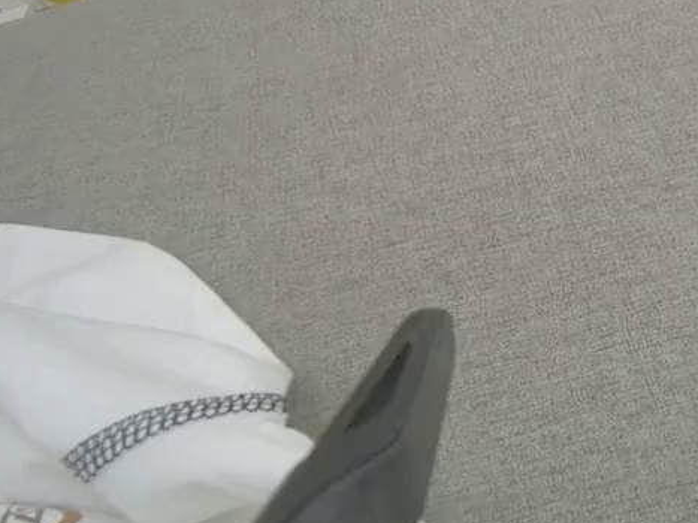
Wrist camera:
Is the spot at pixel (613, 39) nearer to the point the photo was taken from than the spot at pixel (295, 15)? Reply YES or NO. YES
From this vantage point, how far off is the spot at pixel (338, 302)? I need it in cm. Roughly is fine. approx. 23cm
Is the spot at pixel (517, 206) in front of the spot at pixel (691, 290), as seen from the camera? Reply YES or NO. NO
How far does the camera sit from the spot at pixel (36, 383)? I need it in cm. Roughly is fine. approx. 19cm
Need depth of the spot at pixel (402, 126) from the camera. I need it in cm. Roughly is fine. approx. 27cm
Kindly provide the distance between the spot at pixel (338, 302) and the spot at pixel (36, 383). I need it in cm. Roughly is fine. approx. 8cm
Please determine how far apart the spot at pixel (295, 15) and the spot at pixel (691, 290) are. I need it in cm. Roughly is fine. approx. 22cm
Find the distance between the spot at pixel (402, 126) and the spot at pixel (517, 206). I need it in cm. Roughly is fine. approx. 6cm
